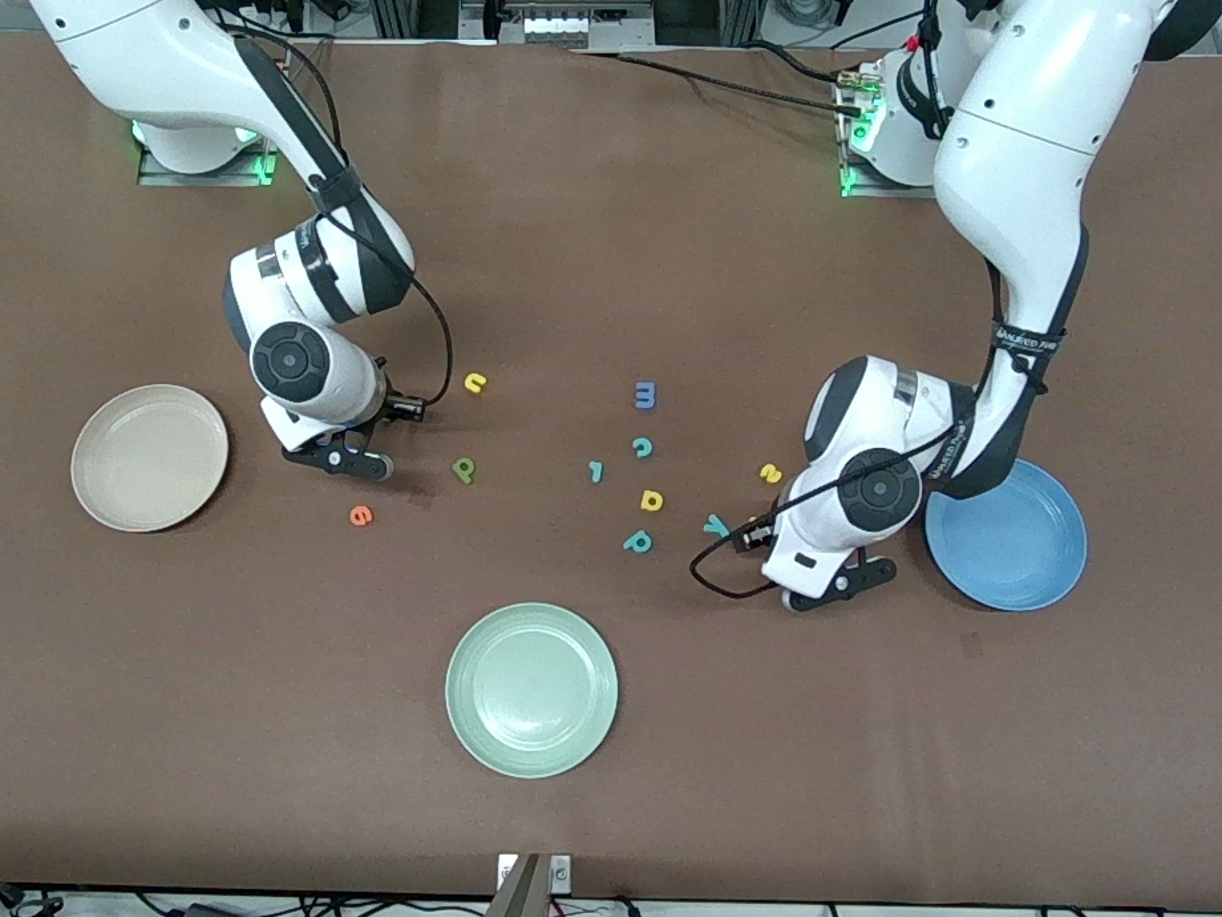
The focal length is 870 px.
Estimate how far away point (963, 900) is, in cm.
95.9
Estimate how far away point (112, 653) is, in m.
1.046
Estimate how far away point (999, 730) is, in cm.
101.6
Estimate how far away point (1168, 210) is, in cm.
124.8
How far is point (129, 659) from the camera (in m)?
1.044
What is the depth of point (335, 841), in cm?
97.9
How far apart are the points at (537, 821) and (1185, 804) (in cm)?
74.0
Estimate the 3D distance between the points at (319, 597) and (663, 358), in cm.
54.6
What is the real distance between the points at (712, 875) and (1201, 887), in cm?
54.2
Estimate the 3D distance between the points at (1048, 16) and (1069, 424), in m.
0.677
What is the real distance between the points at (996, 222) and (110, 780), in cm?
105.9
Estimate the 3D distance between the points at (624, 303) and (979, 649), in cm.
63.0
